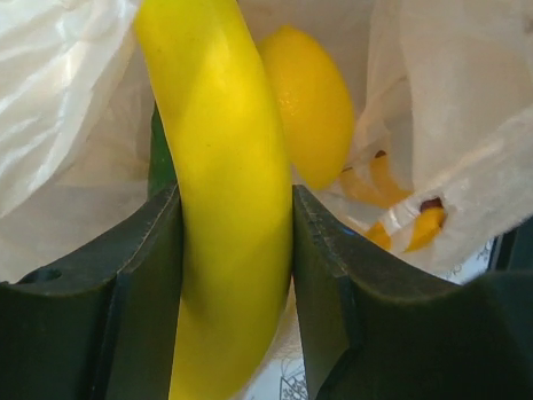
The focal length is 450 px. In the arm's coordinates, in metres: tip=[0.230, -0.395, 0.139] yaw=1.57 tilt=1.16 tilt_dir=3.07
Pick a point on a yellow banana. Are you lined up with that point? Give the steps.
Yellow banana: at (217, 106)
Where the gripper would land, going straight down: (237, 193)
Offset right in the picture ≈ -0.012 m
Offset up in the picture ≈ 0.015 m
Picture right, in the arm's axes = (cos(yaw), sin(yaw)) = (cos(1.57), sin(1.57)) = (0.001, 1.000)
Picture up, in the arm's axes = (-sin(yaw), cos(yaw)) = (-1.000, 0.001)
Move = offset right × picture right + offset up × picture up = -0.012 × (0.001, 1.000) + 0.015 × (-1.000, 0.001) = (-0.015, -0.012) m
Goal = tip + move = (0.230, -0.395) + (-0.015, -0.012) = (0.215, -0.407) m
Distance to move = √((-0.015)² + (-0.012)²) = 0.019 m
Lined up (within 0.02 m)? 0.019 < 0.02, so yes
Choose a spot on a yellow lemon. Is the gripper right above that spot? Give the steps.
Yellow lemon: at (295, 71)
Where the gripper would land, going straight down: (237, 193)
Offset right in the picture ≈ 0.032 m
Offset up in the picture ≈ 0.065 m
Picture right, in the arm's axes = (cos(yaw), sin(yaw)) = (cos(1.57), sin(1.57)) = (0.001, 1.000)
Picture up, in the arm's axes = (-sin(yaw), cos(yaw)) = (-1.000, 0.001)
Move = offset right × picture right + offset up × picture up = 0.032 × (0.001, 1.000) + 0.065 × (-1.000, 0.001) = (-0.065, 0.032) m
Goal = tip + move = (0.230, -0.395) + (-0.065, 0.032) = (0.165, -0.363) m
Distance to move = √((-0.065)² + 0.032²) = 0.072 m
Lined up (within 0.02 m)? 0.072 ≥ 0.02, so no
